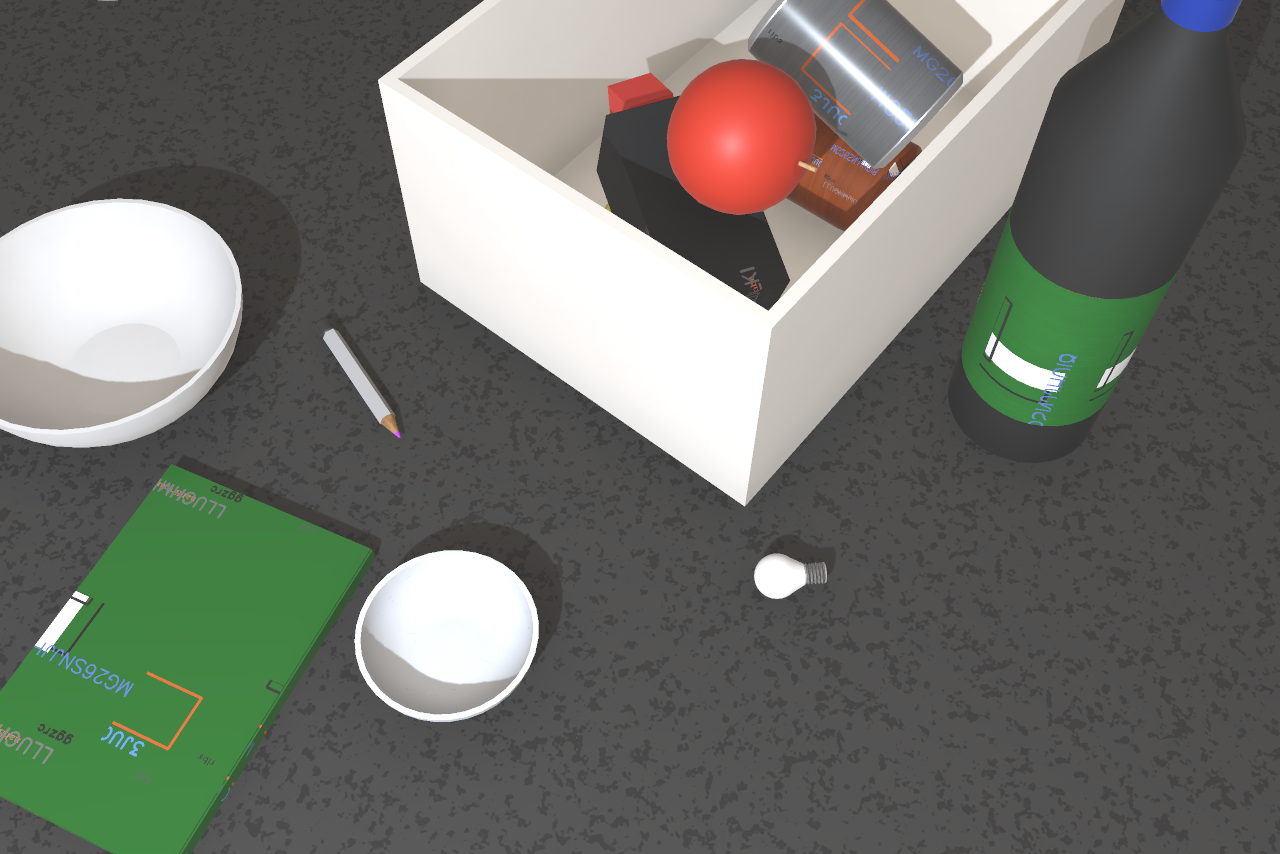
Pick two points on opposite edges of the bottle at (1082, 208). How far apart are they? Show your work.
Actual size: about 8.6 cm
Endpoints: (1023, 176), (1182, 262)
Size in the image = sqrt((1182 - 1023)^2 + (262 - 176)^2) = 181 px
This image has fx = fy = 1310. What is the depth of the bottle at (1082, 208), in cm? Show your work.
Depth = focal length * actual size / size in the image = 1310 * 8.6 / 181 = 62.2 cm
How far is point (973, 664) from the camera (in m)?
0.70
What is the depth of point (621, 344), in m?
0.72
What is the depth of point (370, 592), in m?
0.73
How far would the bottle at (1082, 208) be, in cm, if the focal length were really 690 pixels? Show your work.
Depth = focal length * actual size / size in the image = 690 * 8.6 / 181 = 32.8 cm
